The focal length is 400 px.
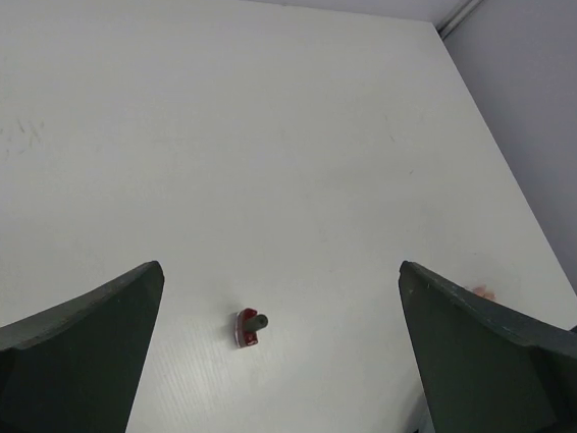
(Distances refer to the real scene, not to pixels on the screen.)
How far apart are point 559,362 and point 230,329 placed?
0.414m

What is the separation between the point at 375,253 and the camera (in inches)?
22.88

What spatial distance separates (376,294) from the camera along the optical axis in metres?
0.554

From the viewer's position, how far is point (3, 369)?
0.066m

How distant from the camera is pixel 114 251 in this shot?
0.427 metres

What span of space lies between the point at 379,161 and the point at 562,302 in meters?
0.434

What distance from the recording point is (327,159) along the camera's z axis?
2.001 feet

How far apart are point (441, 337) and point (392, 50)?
79.4 centimetres

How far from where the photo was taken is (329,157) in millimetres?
613

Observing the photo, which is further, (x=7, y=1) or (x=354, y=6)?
(x=354, y=6)

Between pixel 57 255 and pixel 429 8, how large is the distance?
0.866 metres

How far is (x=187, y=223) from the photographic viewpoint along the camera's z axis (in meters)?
0.474

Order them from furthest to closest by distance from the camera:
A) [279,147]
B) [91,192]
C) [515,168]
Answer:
[515,168] > [279,147] > [91,192]

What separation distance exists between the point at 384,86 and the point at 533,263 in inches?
16.75

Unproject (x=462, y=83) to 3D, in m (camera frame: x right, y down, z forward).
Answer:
(0.373, -0.287, 0.863)

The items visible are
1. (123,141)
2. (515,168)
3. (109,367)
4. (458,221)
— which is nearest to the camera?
(109,367)

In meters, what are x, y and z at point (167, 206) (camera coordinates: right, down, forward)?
(-0.143, -0.012, 0.472)

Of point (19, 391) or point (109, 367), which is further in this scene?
point (109, 367)

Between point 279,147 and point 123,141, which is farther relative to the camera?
point 279,147

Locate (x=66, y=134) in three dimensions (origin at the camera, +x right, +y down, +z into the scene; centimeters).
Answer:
(-25.4, -9.3, 45.2)

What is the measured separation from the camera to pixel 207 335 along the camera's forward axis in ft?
1.427

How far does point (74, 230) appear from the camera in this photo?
0.418m

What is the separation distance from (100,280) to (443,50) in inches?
32.86
